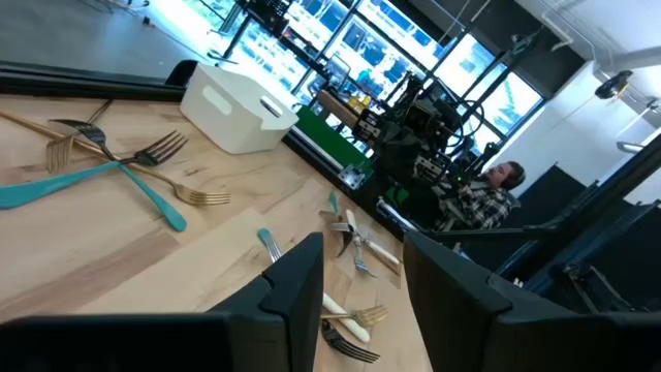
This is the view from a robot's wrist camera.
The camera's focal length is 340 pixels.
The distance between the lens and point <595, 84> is 3.78 m.
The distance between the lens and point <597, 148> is 3.89 m.
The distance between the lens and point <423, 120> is 0.59 m.
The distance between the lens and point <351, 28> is 3.99 m.
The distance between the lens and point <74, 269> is 0.23 m.
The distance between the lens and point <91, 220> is 0.27 m.
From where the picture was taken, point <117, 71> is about 2.45 m away.
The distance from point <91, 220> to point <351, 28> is 4.22 m.
